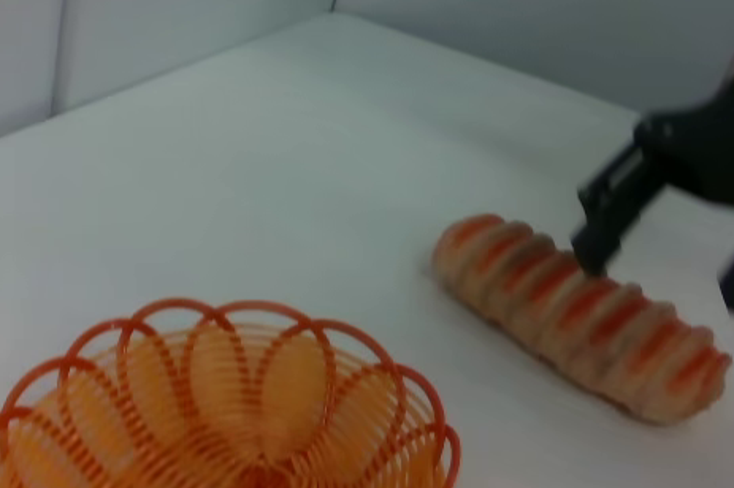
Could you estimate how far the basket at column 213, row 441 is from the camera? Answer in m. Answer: 0.340 m
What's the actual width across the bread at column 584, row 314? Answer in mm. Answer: 47 mm
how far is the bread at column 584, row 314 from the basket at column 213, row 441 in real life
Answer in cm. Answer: 18.2 cm
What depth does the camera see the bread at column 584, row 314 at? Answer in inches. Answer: 16.6 in
